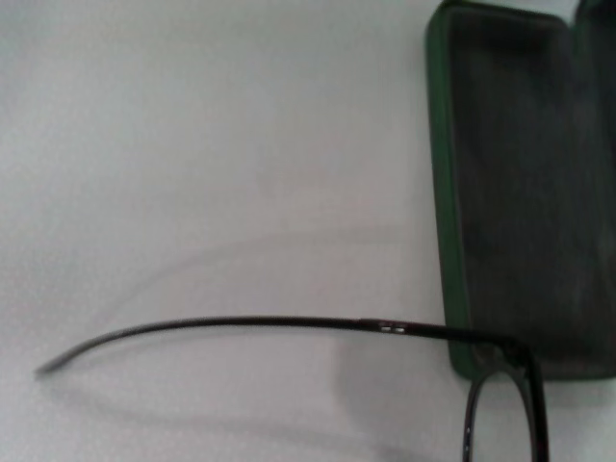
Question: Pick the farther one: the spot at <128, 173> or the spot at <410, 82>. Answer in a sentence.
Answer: That would be the spot at <410, 82>.

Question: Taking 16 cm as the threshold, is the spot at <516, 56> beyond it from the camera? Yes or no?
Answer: yes

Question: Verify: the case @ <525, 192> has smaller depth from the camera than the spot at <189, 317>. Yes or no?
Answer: no

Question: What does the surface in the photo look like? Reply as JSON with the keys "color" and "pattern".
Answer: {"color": "light grey", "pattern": "plain"}

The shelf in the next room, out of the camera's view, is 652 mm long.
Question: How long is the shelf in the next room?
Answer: 652 mm

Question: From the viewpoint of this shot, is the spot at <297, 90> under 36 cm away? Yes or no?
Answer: yes

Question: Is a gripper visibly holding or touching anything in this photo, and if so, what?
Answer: No, no gripper is visible

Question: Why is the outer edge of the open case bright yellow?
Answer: The outer edge of the open case is dark green, not bright yellow.

